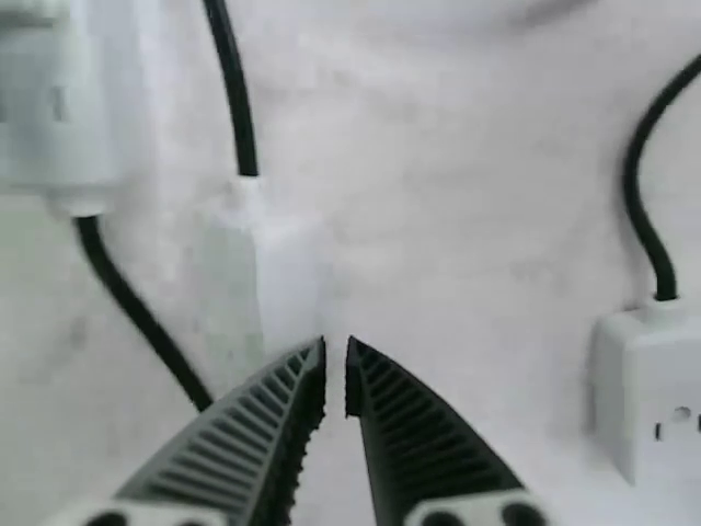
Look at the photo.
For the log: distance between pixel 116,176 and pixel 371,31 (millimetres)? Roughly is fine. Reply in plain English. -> Straight line: 69 millimetres.
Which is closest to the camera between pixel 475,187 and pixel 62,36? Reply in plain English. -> The closer one is pixel 62,36.
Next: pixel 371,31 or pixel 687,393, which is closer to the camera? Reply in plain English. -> Pixel 371,31 is closer to the camera.
